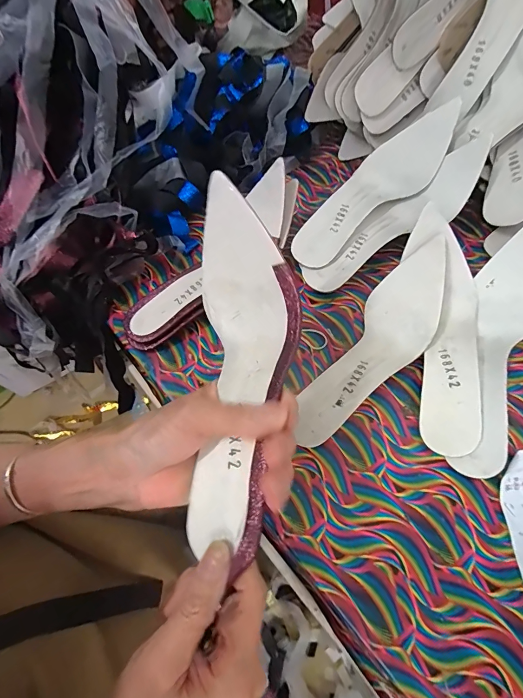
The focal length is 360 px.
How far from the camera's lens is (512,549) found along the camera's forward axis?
1.027ft

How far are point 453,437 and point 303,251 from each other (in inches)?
10.01

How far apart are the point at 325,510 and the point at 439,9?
0.584 m

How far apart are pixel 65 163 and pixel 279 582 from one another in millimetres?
914

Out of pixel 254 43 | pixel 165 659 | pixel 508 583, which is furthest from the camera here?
pixel 254 43

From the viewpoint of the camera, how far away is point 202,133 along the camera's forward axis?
46.3 cm

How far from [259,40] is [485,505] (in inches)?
31.71

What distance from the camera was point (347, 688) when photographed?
2.510ft

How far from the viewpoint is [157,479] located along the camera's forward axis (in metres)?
0.231

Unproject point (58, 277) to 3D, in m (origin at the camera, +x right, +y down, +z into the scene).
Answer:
(-0.239, -0.084, 0.423)

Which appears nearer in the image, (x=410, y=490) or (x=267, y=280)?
(x=267, y=280)

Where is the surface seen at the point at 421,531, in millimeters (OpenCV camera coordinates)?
(141, 161, 315)

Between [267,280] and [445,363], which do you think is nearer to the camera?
[267,280]

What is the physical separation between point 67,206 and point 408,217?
0.400 m

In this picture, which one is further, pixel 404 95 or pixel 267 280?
pixel 404 95

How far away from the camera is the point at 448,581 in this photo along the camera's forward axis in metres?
0.300

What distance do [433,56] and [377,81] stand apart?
0.074 metres

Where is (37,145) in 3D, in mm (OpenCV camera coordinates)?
(-224, -204, 359)

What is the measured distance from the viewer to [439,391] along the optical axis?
1.171ft

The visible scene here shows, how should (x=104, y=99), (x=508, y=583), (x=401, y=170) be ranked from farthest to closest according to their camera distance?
1. (x=401, y=170)
2. (x=104, y=99)
3. (x=508, y=583)

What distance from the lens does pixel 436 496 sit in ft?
1.082

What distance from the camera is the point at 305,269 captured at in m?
0.424

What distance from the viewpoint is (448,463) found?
1.117 ft
